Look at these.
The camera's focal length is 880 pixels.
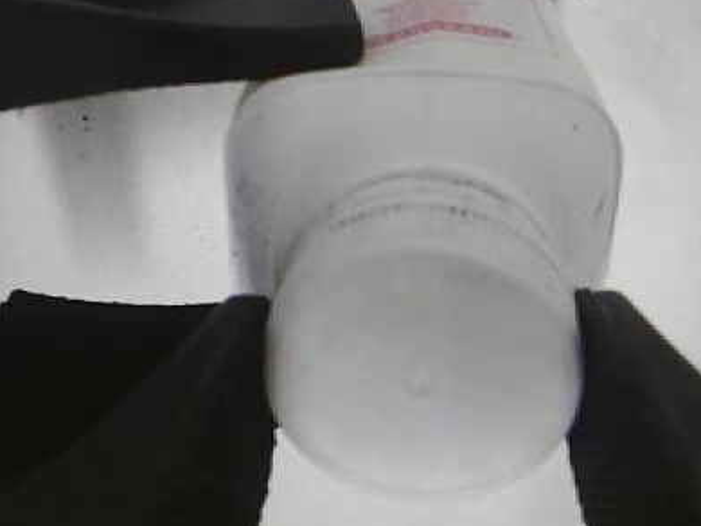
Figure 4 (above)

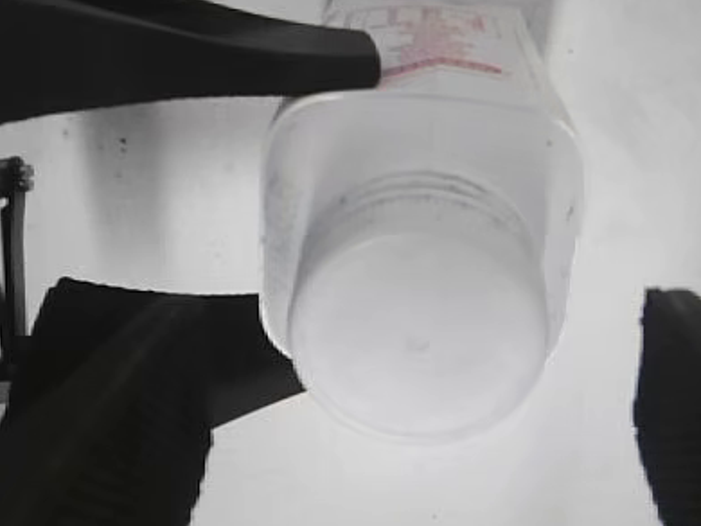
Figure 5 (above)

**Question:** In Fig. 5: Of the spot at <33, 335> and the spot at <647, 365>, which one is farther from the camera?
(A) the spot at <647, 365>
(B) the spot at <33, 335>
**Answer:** B

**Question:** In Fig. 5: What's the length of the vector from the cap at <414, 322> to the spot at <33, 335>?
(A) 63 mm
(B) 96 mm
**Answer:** B

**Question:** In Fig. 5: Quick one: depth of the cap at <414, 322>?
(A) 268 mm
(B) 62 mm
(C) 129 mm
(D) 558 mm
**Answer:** C

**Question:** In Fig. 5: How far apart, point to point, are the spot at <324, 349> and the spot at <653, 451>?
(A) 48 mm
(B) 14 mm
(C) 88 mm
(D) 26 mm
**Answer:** A

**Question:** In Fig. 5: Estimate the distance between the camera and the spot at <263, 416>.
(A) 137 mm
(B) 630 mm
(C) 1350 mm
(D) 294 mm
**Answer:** D

